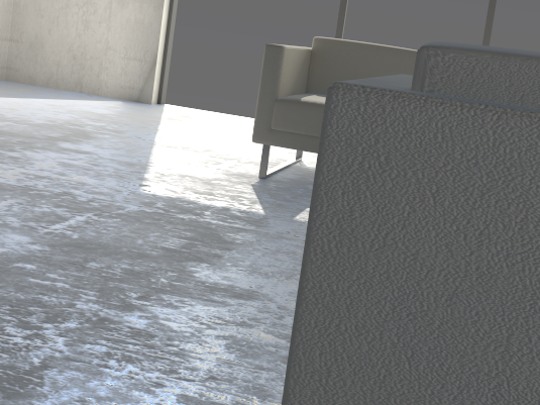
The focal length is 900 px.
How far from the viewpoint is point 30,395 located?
1.50 metres

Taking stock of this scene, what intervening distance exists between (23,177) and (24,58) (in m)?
3.74

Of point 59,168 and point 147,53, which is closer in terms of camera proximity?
point 59,168

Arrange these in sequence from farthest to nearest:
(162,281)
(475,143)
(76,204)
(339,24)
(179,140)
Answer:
1. (339,24)
2. (179,140)
3. (76,204)
4. (162,281)
5. (475,143)

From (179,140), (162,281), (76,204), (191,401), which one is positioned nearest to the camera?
(191,401)

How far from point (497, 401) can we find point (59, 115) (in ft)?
14.7

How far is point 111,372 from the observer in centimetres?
164

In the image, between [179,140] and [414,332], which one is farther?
[179,140]

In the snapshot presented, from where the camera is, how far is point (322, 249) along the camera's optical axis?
1.02 m

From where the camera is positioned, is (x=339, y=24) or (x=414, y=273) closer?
(x=414, y=273)

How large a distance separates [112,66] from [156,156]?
2602 millimetres

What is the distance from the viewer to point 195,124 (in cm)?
566

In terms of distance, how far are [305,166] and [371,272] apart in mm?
3520

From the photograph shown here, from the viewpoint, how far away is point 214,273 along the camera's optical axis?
7.75 ft

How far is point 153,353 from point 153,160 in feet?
7.77

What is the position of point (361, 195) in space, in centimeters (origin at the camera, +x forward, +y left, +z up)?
(100, -10, 1)

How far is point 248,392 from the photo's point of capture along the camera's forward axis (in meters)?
1.63

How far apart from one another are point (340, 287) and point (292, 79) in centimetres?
315

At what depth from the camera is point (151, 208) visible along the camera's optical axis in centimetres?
304

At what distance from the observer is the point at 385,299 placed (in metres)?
1.02

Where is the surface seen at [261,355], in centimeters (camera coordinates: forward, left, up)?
(182, 2, -30)

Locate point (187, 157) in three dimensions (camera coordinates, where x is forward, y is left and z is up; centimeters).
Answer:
(428, 39, 22)

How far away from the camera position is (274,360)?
1.81 meters
